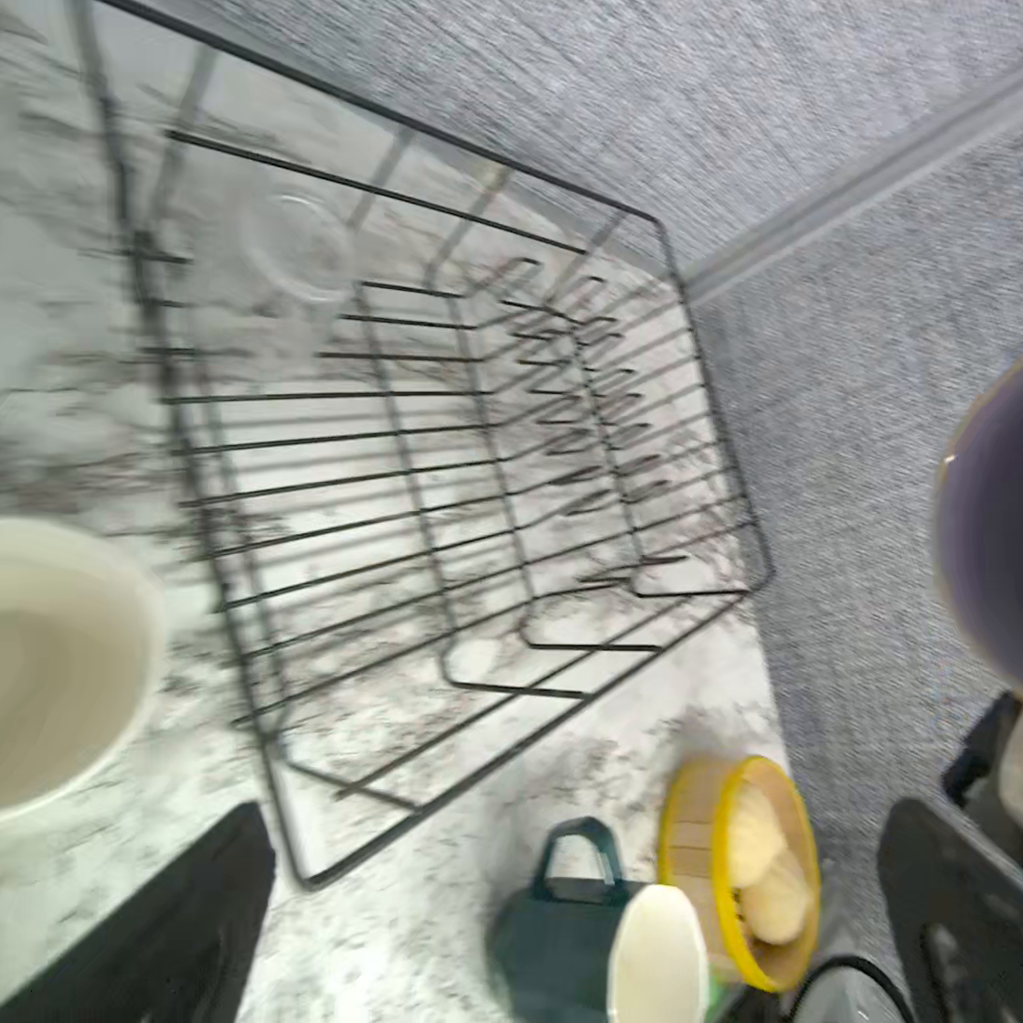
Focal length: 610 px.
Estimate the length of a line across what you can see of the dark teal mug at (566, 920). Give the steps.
True size ≈ 12.1 cm
Edges: (495, 920), (697, 920)
Size in the image = 697 − 495 = 202 px
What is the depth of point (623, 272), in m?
0.736
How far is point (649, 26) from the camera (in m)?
0.531
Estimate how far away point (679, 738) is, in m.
0.575
